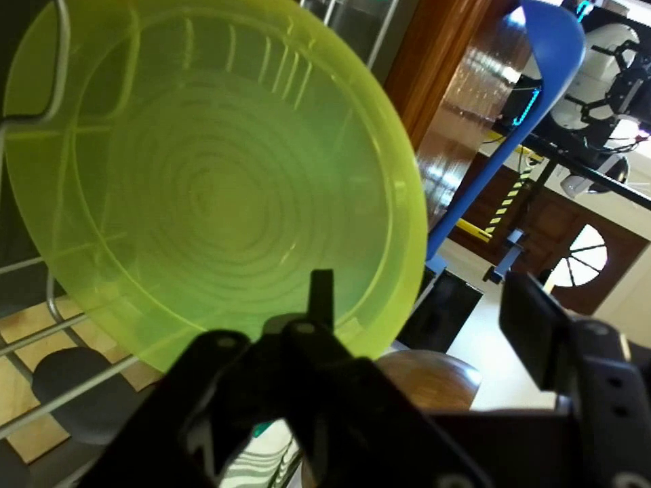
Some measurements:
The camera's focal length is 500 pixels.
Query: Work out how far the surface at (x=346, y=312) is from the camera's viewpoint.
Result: It's roughly 20.4 centimetres from the lens.
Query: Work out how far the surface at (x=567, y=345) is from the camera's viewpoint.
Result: It's roughly 12.2 centimetres from the lens.
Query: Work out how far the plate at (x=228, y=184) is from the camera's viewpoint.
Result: It's roughly 21.0 centimetres from the lens.
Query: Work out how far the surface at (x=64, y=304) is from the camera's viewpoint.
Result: It's roughly 28.2 centimetres from the lens.
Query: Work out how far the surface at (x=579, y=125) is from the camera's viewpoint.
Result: It's roughly 124.2 centimetres from the lens.
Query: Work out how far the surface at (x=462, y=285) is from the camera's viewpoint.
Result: It's roughly 436.3 centimetres from the lens.
